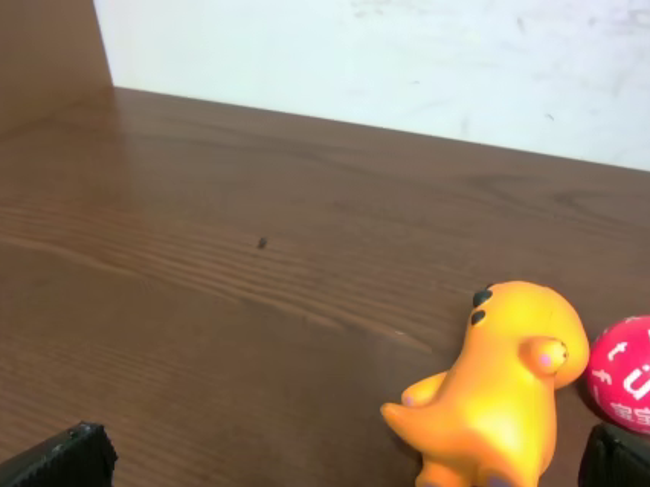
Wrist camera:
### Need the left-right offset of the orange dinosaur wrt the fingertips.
right 5.9 centimeters

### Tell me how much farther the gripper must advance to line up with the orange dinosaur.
~9.2 centimeters

